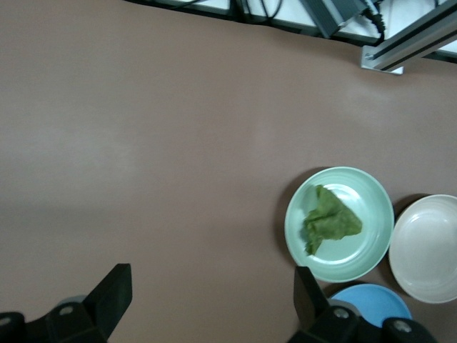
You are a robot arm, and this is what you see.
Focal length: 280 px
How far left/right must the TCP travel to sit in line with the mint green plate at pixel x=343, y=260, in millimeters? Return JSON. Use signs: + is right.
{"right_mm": 211}

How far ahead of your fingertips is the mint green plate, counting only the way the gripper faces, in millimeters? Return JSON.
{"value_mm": 318}

